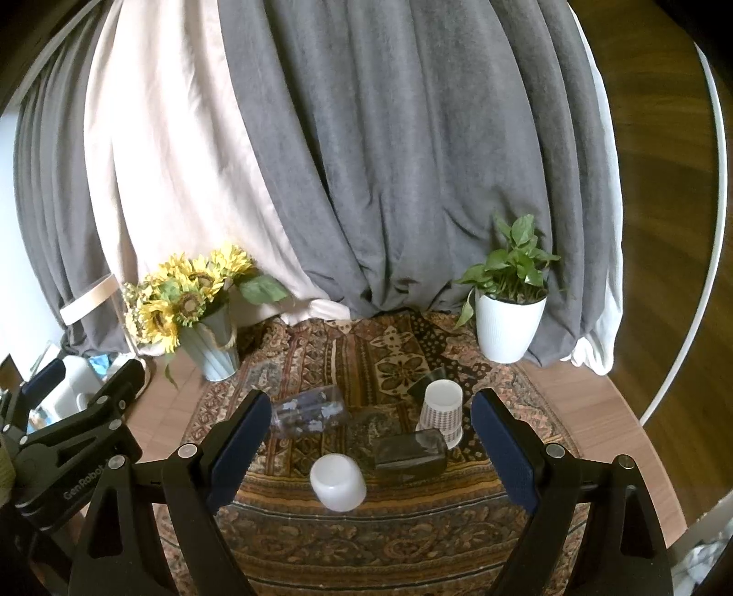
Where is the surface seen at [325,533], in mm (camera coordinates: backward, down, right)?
(-278, 280, -56)

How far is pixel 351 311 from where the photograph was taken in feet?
2.190

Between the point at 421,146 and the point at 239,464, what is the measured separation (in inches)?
18.19

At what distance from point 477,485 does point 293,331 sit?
21.38 inches

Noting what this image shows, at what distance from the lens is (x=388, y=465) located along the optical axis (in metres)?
0.309

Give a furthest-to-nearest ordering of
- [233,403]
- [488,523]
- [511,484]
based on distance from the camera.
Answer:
[233,403], [488,523], [511,484]

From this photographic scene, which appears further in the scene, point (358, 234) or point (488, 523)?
point (358, 234)

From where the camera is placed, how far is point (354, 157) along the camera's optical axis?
17.42 inches

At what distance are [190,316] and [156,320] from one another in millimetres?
82

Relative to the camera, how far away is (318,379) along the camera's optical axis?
0.536m

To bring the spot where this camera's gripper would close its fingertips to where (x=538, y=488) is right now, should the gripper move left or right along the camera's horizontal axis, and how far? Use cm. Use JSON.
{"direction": "right", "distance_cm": 4.5}

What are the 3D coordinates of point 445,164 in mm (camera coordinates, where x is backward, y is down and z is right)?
(-479, -291, 145)

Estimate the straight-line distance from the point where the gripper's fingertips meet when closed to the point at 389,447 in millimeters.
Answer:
239

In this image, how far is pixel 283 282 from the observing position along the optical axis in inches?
23.18

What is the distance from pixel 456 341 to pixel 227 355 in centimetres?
48.9

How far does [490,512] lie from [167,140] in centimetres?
86.3

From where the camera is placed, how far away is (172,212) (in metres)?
0.476

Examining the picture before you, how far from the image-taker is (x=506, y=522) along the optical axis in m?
0.255

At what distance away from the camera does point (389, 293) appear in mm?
628

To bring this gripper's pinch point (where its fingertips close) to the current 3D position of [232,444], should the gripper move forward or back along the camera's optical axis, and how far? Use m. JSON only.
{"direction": "back", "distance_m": 0.053}

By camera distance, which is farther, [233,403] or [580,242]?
[233,403]

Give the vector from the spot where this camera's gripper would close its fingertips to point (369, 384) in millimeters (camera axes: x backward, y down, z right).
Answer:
(-387, 95, -3)

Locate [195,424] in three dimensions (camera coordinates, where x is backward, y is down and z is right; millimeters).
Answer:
(-441, 213, -338)

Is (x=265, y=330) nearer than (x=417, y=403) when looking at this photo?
No

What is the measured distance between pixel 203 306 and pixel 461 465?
46.9 cm

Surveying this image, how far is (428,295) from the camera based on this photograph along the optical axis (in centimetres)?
56.5

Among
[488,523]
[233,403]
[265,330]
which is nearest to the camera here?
[488,523]
